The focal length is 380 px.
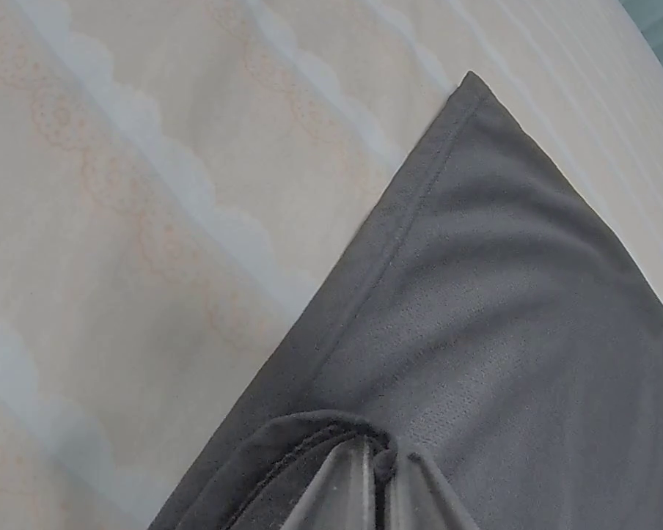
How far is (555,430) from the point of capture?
6.39 inches

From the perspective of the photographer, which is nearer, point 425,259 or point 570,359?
point 425,259

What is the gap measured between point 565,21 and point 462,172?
1.275ft

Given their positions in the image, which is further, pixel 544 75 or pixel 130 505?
pixel 544 75

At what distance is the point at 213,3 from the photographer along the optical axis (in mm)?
140

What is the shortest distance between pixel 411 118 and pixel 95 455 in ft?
0.602

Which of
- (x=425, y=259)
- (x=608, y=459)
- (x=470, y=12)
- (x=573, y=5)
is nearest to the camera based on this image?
(x=425, y=259)

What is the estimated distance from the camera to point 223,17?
141mm

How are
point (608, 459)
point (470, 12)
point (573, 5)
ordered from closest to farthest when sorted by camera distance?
point (608, 459) < point (470, 12) < point (573, 5)

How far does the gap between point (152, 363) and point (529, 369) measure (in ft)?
0.518

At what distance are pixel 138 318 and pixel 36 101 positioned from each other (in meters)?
0.078

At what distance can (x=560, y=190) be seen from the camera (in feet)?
0.700

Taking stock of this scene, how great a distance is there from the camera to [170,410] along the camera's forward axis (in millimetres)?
102

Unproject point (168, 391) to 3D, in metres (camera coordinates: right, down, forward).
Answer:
(-0.047, 0.036, 0.103)

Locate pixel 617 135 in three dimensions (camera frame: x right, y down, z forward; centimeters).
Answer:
(30.2, -13.8, 32.5)

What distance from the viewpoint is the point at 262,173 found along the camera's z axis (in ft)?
0.438

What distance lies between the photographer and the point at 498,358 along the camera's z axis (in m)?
0.155

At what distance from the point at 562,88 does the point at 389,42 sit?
0.670ft

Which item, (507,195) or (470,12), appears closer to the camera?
(507,195)

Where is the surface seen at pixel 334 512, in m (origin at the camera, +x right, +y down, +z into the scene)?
(0.000, 0.046, 0.064)

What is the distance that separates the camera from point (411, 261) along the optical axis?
15.0 centimetres

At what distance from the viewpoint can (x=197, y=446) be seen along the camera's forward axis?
10.2cm

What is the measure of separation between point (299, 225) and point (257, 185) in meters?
0.020
